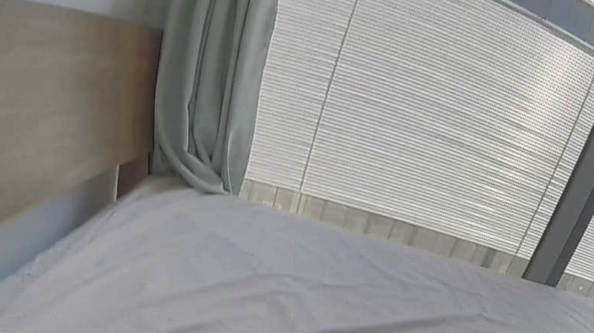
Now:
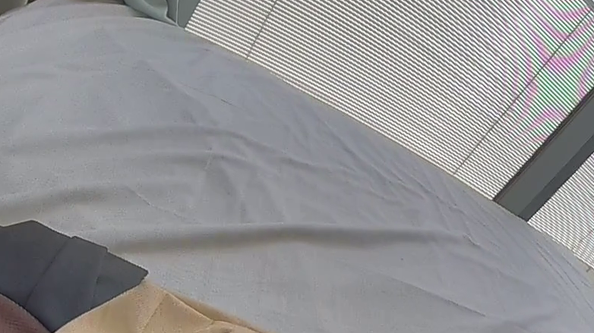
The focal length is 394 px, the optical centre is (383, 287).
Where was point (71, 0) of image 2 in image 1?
[151, 192]
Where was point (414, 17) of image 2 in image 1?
[408, 147]
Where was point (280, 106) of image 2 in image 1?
[317, 244]
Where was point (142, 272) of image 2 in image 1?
out of view
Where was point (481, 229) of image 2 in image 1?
[498, 303]
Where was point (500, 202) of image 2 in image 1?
[528, 275]
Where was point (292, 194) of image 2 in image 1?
[327, 308]
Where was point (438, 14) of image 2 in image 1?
[427, 138]
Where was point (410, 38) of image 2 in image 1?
[410, 163]
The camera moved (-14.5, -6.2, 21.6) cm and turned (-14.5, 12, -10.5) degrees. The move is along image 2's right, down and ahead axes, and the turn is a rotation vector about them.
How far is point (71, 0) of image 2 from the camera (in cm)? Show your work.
In image 1: (151, 192)
Lens distortion: too large to triangulate
Estimated depth ≈ 56.5 cm
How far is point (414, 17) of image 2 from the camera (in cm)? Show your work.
In image 1: (408, 147)
Lens distortion: too large to triangulate
Estimated depth ≈ 99.7 cm
